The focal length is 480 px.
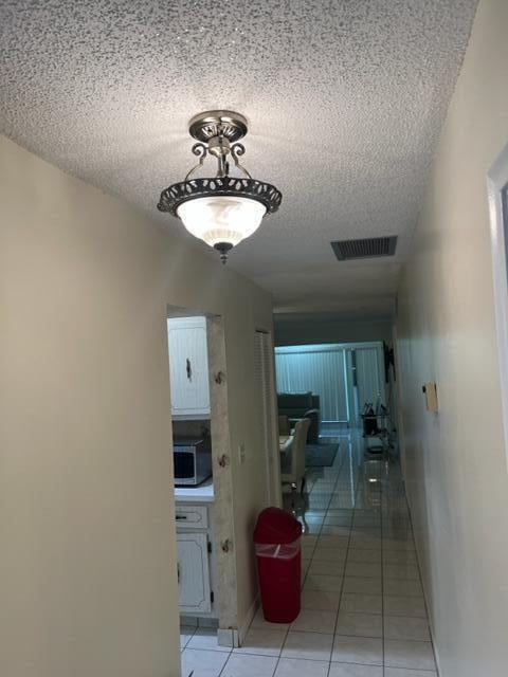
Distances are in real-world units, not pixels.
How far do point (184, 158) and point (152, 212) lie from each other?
52 cm

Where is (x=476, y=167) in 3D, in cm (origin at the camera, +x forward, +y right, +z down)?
(100, 46, -36)

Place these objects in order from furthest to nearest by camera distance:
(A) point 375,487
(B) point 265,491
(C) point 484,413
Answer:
(A) point 375,487
(B) point 265,491
(C) point 484,413

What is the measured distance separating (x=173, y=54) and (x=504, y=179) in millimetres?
701

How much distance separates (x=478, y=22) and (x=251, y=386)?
9.49 ft

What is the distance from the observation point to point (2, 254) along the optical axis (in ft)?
4.20

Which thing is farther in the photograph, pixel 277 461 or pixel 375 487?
pixel 375 487

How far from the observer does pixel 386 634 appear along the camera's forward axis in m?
3.02

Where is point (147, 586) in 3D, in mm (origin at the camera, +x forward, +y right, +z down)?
(1914, -421, 983)

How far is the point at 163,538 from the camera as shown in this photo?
2.07m

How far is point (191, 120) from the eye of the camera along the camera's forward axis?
1.28 meters

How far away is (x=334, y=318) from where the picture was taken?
29.1ft

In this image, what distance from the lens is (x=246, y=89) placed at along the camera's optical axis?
1.16 m

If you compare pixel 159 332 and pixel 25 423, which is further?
pixel 159 332

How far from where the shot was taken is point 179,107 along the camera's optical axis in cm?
122

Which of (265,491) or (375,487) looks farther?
(375,487)

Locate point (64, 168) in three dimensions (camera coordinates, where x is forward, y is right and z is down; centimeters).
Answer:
(154, -61, -54)

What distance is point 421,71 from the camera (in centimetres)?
111

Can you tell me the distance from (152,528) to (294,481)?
4.03 metres

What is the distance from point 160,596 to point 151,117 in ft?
5.95

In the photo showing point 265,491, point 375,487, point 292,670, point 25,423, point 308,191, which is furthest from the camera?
point 375,487

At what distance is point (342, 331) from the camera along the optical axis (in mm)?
10586

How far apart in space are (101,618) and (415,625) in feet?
7.59
